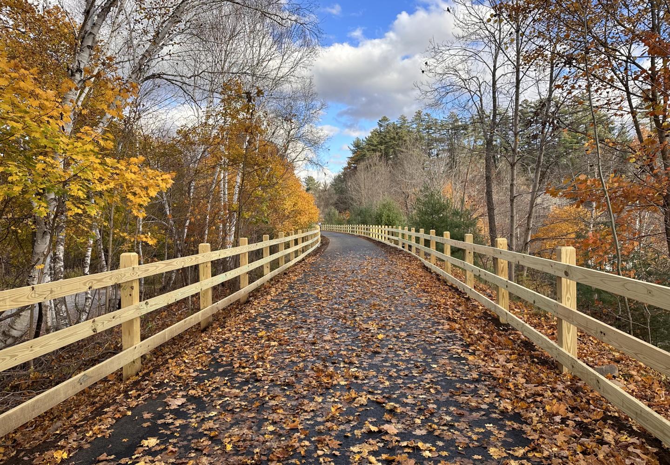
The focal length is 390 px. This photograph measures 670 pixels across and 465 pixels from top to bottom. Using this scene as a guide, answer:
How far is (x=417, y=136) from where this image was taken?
134ft

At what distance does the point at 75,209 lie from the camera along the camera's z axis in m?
5.93

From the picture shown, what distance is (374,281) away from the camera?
10.2 m

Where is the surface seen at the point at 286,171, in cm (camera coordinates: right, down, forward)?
(-193, -241, 1544)

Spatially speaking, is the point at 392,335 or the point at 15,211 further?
the point at 15,211

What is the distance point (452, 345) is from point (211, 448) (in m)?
3.36

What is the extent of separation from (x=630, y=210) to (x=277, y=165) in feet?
32.2

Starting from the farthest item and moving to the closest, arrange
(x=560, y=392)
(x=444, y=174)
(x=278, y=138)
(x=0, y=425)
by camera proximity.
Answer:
(x=444, y=174) → (x=278, y=138) → (x=560, y=392) → (x=0, y=425)

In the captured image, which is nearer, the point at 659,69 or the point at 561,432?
the point at 561,432

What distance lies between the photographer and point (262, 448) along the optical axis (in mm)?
2869

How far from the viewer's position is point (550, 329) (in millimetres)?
5836

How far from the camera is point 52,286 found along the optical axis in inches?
120

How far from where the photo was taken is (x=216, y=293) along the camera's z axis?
36.7ft

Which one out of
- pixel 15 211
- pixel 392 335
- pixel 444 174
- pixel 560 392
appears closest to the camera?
pixel 560 392

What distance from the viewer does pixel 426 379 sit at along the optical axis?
4066 millimetres

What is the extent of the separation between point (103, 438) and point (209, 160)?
34.3ft

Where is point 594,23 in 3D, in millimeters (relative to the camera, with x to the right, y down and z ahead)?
(5352, -4317, 8008)

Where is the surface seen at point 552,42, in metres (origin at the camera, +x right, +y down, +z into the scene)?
(5.12, -4.48, 9.16)

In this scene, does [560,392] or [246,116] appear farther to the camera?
[246,116]

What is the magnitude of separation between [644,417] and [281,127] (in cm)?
1556

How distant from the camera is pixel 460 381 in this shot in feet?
13.0

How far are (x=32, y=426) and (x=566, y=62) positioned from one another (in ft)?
32.6

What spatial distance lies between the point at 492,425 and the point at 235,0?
907 cm
